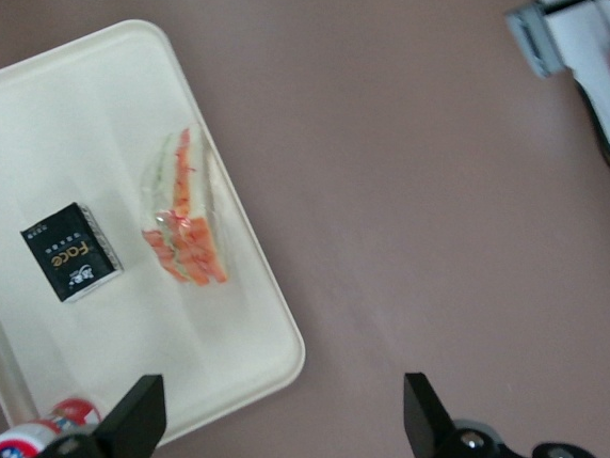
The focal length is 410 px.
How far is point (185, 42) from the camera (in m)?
0.405
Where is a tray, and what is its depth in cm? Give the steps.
Position in the image: (64, 141)
Endpoints: (13, 65), (180, 436)
Apparent size = √((180 - 13)² + (436 - 65)²) = 407 px
Actual size ≈ 38.2 cm
Depth = focal length · actual size / apparent size = 410 · 38.2 / 407 = 38.5 cm
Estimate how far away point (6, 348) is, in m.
0.372
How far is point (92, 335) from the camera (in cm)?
37.8
